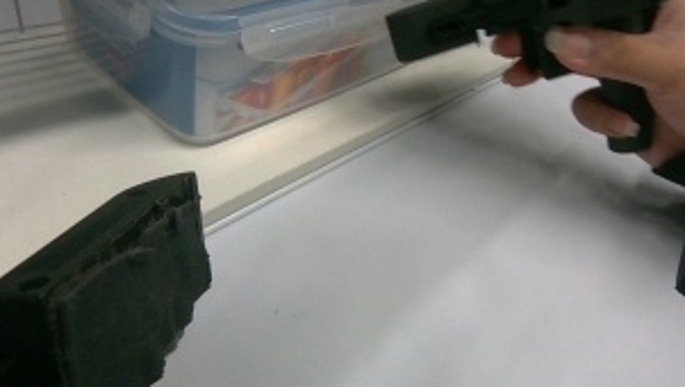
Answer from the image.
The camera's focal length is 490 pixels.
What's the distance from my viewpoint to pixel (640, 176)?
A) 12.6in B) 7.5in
A
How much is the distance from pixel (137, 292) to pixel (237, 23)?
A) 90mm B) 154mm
B
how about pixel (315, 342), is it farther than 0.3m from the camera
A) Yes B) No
B
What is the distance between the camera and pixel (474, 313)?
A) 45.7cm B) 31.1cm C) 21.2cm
C
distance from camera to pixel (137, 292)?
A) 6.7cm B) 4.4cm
A
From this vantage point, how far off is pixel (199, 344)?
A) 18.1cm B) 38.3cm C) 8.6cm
A
